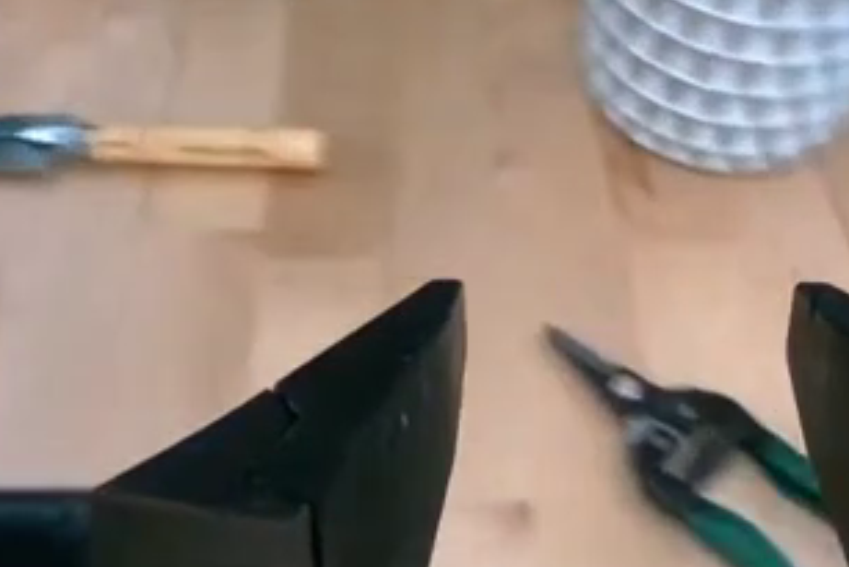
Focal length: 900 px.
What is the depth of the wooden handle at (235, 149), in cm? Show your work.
Real size ≈ 9.5 cm
Endpoints: (89, 149), (324, 149)
Size in the image = 324 − 89 = 235 px
Depth = focal length × real size ÷ size in the image = 900 × 9.5 ÷ 235 = 36.4 cm
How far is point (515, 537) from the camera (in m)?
0.282
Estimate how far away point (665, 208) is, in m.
0.371
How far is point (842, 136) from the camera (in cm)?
40.6
